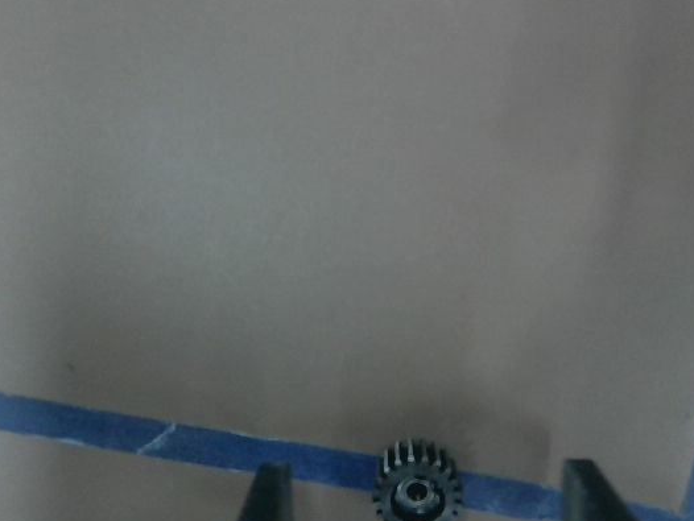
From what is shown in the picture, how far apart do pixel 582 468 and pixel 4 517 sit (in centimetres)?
14.9

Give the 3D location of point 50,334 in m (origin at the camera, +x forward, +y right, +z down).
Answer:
(0.157, -0.074, 0.019)

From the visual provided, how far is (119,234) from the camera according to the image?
0.502ft

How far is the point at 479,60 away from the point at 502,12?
1.2cm

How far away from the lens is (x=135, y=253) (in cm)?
15.3

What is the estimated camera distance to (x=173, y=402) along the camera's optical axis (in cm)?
15.8

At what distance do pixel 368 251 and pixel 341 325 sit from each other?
2.0 centimetres

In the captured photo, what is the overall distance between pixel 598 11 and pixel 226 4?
0.086 meters

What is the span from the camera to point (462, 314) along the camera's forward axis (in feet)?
0.491

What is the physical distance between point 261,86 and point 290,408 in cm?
7.9

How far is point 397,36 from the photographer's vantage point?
0.142 m

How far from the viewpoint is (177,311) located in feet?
0.507

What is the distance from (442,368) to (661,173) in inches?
2.78

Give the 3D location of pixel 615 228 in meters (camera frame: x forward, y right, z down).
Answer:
(0.145, 0.065, -0.008)

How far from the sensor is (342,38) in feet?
0.470

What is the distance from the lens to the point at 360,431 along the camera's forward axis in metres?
0.155

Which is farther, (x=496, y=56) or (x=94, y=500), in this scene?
(x=94, y=500)

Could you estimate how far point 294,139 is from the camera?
0.147m

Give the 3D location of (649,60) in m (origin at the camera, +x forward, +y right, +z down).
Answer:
(0.139, 0.070, -0.047)
